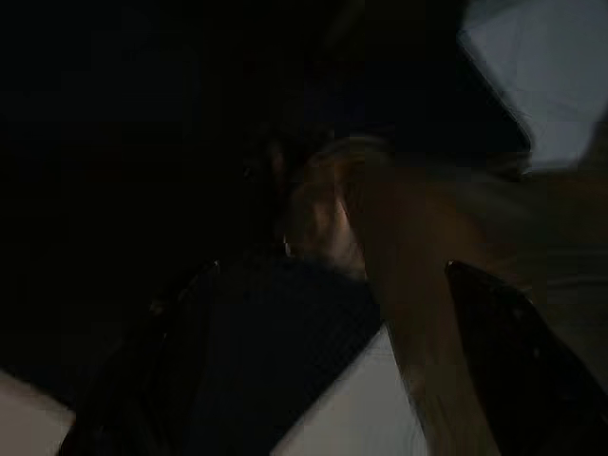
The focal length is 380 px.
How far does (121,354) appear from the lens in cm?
7.3

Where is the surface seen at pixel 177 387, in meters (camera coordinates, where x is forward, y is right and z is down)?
(0.080, -0.028, 0.034)

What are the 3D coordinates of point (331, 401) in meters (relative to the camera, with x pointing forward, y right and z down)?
(0.792, 0.045, 0.364)

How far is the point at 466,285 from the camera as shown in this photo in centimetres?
10.1

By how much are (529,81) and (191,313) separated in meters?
0.948

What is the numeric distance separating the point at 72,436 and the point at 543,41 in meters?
1.030

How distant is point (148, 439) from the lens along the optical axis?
0.228 feet

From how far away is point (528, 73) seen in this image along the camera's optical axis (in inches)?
32.26

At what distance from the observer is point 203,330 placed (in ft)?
0.326

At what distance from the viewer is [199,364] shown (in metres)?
0.096

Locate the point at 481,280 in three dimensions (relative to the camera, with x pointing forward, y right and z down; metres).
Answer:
(0.095, 0.043, 0.013)

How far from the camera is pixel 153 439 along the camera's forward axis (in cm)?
7.1

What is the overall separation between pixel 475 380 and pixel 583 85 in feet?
3.392

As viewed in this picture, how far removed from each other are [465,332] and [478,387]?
0.046 ft

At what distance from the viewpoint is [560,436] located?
0.222 feet

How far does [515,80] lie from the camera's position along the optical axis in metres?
0.807
